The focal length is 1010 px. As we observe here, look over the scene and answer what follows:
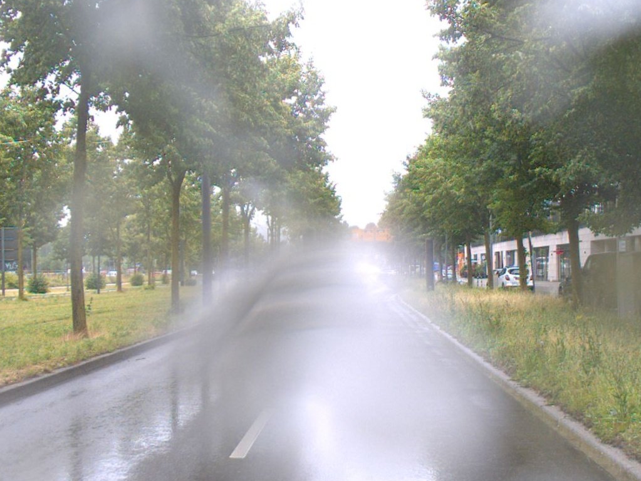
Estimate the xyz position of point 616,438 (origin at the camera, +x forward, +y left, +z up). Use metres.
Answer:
(8.55, -2.55, -1.62)

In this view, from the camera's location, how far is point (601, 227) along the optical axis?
23185 millimetres

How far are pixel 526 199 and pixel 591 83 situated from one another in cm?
1413

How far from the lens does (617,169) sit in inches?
822

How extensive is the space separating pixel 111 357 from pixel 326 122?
82.8ft

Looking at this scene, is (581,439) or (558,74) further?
(558,74)

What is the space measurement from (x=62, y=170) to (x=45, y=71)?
1408 inches

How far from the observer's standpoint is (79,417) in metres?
10.7

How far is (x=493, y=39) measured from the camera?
1981cm

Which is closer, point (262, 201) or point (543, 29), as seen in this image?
point (543, 29)

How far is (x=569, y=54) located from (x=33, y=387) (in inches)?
464

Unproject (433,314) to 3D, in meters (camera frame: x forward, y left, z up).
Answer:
(30.53, -3.45, -2.14)

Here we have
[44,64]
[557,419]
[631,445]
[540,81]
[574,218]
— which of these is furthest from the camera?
[574,218]

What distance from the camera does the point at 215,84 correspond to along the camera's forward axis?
19760 millimetres

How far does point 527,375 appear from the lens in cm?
1321

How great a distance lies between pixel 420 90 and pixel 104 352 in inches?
668

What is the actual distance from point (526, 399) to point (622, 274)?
1415 cm

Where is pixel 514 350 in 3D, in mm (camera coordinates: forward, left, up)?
(15901, -3072, -1664)

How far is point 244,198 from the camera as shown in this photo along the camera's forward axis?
157 feet

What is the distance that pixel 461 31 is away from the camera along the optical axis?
19.0m

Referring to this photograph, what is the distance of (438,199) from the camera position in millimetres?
47936

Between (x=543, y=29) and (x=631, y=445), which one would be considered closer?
(x=631, y=445)

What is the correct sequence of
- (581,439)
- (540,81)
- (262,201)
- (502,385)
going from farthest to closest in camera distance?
(262,201) → (540,81) → (502,385) → (581,439)
